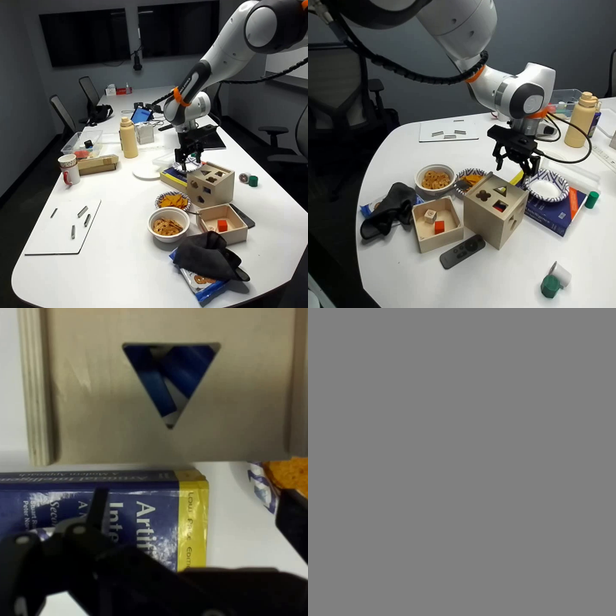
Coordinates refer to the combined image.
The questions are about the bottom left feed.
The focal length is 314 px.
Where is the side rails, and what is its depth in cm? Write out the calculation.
Position in the image: (37, 384)
Edges: (23, 387), (51, 385)
Size in the image = sqrt((51 - 23)**2 + (387 - 385)**2) = 28 px
True size ~ 1.3 cm
Distance from the camera = focal length * true size / size in the image = 314 * 1.3 / 28 = 14.6 cm
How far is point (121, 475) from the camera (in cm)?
27.9
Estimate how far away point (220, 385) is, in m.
0.16
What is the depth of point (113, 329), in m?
0.15
